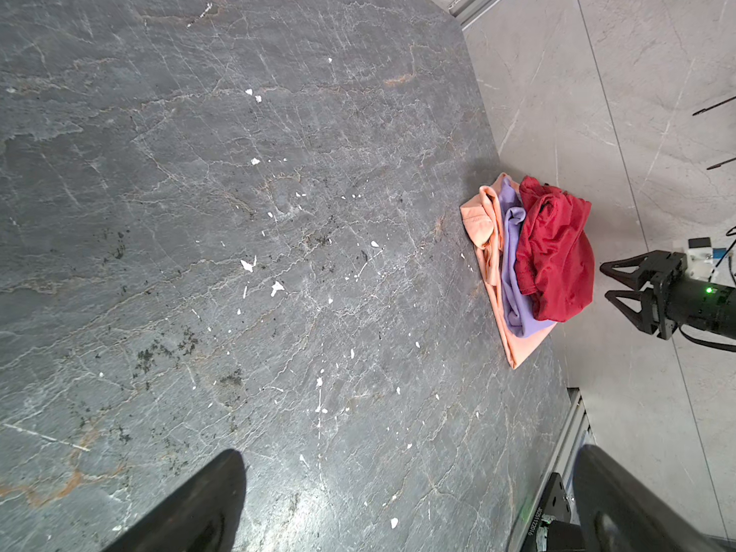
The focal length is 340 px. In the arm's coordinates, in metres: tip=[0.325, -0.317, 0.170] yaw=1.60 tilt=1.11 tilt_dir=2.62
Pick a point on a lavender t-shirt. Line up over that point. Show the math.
Lavender t-shirt: pixel (523, 324)
Where the gripper would land: (207, 455)
Error right in the picture ≈ 0.360 m
Error up in the picture ≈ 0.142 m
Picture right, in the arm's axes = (cos(yaw), sin(yaw)) = (cos(1.60), sin(1.60)) = (-0.029, 1.000)
Picture up, in the arm's axes = (-sin(yaw), cos(yaw)) = (-1.000, -0.029)
Move = error right · picture right + error up · picture up = 0.360 · (-0.029, 1.000) + 0.142 · (-1.000, -0.029) = (-0.152, 0.356) m
New position = tip + move = (0.325, -0.317) + (-0.152, 0.356) = (0.173, 0.039) m
Distance to move = √((-0.152)² + 0.356²) = 0.387 m
Lined up already (within 0.02 m)? 0.387 ≥ 0.02, so no
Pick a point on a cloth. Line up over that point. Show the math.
Cloth: pixel (553, 252)
Where the gripper would land: (207, 455)
Error right in the picture ≈ 0.364 m
Error up in the picture ≈ 0.226 m
Picture right, in the arm's axes = (cos(yaw), sin(yaw)) = (cos(1.60), sin(1.60)) = (-0.029, 1.000)
Picture up, in the arm's axes = (-sin(yaw), cos(yaw)) = (-1.000, -0.029)
Move = error right · picture right + error up · picture up = 0.364 · (-0.029, 1.000) + 0.226 · (-1.000, -0.029) = (-0.237, 0.357) m
New position = tip + move = (0.325, -0.317) + (-0.237, 0.357) = (0.088, 0.040) m
Distance to move = √((-0.237)² + 0.357²) = 0.429 m
Lined up already (within 0.02 m)? 0.429 ≥ 0.02, so no
